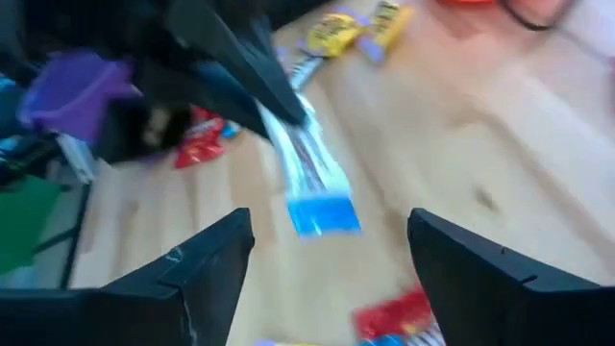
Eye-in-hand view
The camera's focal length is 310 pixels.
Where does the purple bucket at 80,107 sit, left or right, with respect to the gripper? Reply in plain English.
To grasp the purple bucket at 80,107, the jaws have to slide left.
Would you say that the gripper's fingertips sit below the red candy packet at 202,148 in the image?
Yes.
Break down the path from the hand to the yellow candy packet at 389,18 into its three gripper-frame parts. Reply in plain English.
The end effector reaches the yellow candy packet at 389,18 with its fingertips after moving 0.080 m to the right, 0.092 m up and 0.283 m forward.
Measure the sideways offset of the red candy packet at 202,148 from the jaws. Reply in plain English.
To line the gripper up with the red candy packet at 202,148, it needs to move 0.142 m to the left.
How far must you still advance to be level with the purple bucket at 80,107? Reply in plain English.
The remaining forward travel before the fingers are even with the purple bucket at 80,107 is 0.215 m.
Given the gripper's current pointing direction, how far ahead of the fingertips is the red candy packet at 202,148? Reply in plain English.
Moving straight along its axis, the tool tip reaches the level of the red candy packet at 202,148 after 0.281 m.
